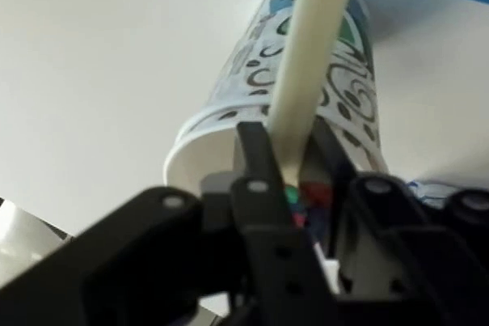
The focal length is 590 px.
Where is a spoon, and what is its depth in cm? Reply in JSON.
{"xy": [319, 19], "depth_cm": 14.1}
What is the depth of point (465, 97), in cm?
32.3
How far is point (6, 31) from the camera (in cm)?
39.5
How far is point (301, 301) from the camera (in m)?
0.086
